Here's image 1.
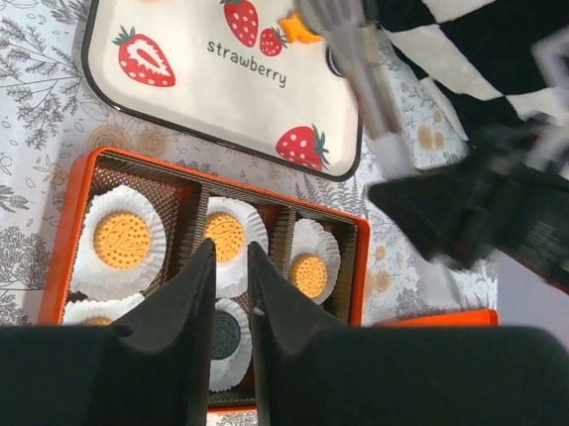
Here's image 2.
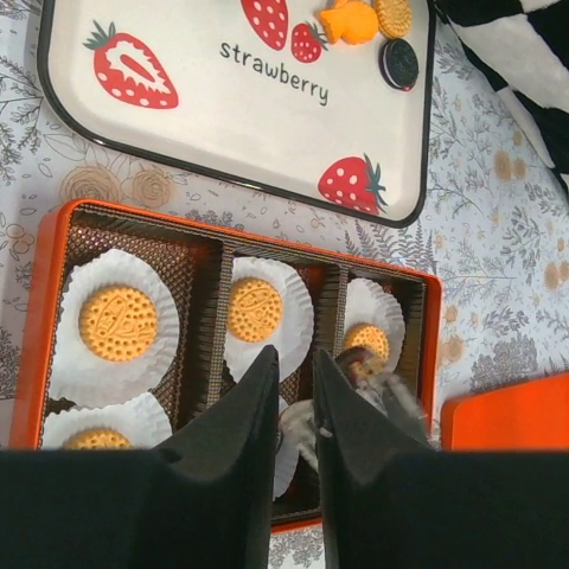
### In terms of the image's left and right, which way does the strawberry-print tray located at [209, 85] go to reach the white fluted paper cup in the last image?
left

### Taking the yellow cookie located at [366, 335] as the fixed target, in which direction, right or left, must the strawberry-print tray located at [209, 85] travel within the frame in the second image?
right

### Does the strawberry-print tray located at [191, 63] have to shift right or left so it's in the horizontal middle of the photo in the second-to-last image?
right

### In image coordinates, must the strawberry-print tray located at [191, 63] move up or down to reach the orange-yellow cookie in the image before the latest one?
down

